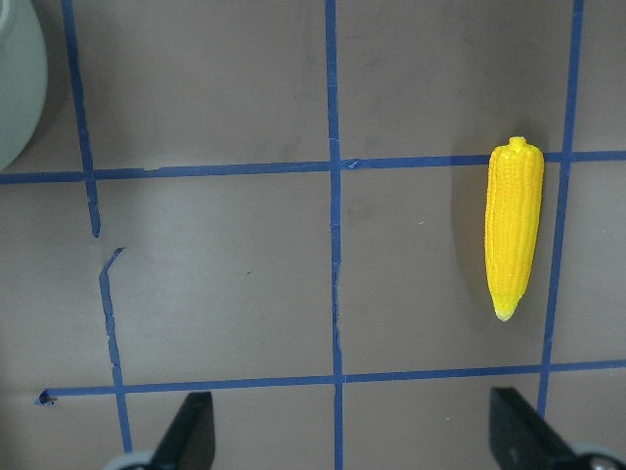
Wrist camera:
Query: How much farther forward along the approach axis is the corn at (515, 164) than the fingertips (centimetres)? Use a full sentence.
Result: The forward offset of the corn at (515, 164) from the gripper's fingertips along the tool axis is 27.1 centimetres.
Query: in gripper frame, up/down to the corn at (515, 164) (centimetres)? Use a full sentence.
Result: The vertical component of the corn at (515, 164)'s offset from the gripper axis, in the wrist image, is 9.7 centimetres up.
Query: Which side of the fingers is the corn at (515, 164) on, and how far over (centimetres)? Use a full sentence.
Result: Laterally, the corn at (515, 164) lies away from the gripper tips by 17.1 centimetres right.
